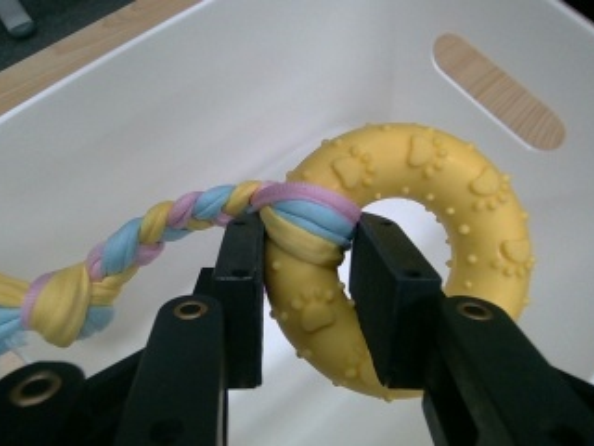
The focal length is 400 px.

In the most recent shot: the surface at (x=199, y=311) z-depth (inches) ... 2.7
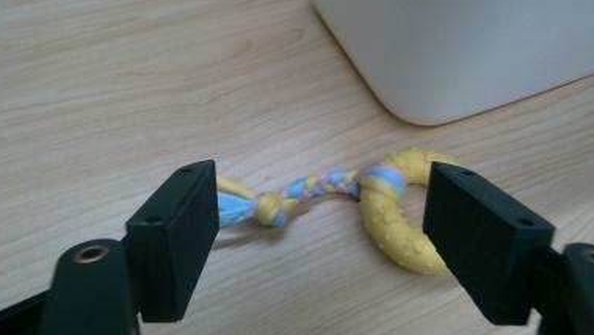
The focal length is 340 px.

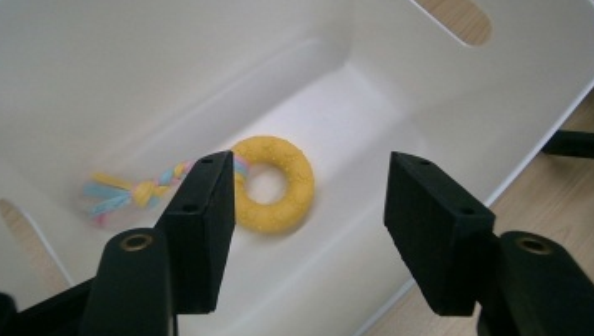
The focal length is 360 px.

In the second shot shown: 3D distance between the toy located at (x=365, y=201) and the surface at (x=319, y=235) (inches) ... 1.3
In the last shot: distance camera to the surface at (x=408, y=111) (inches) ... 11.8
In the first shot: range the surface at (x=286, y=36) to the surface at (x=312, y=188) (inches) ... 5.6
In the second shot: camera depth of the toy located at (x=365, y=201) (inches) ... 7.1
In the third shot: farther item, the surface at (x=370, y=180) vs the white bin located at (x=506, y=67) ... surface at (x=370, y=180)
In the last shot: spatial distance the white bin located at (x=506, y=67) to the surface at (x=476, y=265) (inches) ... 7.3
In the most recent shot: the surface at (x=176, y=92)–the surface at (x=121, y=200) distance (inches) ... 3.4
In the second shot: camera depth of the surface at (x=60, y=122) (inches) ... 8.4
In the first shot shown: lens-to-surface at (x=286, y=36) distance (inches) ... 8.0
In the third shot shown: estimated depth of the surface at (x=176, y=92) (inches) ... 10.2
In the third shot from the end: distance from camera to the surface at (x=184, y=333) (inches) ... 2.4
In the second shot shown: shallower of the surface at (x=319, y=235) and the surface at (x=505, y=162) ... surface at (x=319, y=235)
